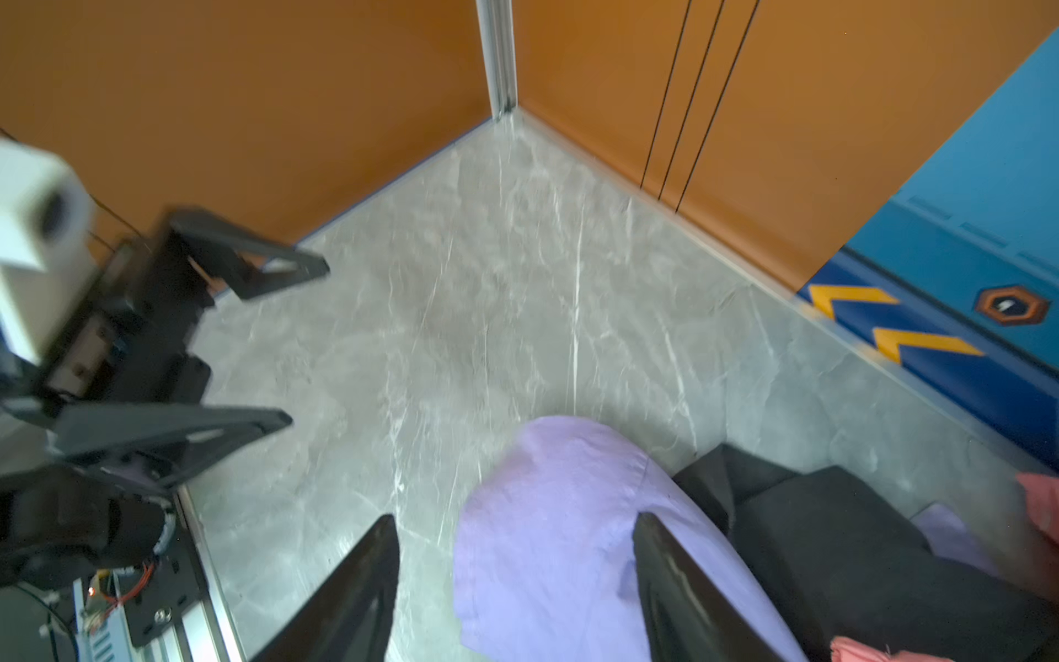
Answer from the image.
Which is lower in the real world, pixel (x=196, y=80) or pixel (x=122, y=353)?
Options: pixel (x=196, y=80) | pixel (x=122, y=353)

pixel (x=196, y=80)

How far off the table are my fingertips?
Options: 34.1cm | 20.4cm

34.1cm

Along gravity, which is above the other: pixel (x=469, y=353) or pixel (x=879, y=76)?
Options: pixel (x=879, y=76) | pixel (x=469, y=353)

pixel (x=879, y=76)

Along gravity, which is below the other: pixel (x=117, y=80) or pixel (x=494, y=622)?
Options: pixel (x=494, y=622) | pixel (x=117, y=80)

pixel (x=494, y=622)

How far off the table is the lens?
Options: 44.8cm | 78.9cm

44.8cm

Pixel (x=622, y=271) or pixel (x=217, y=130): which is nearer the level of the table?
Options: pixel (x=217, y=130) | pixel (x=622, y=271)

pixel (x=622, y=271)

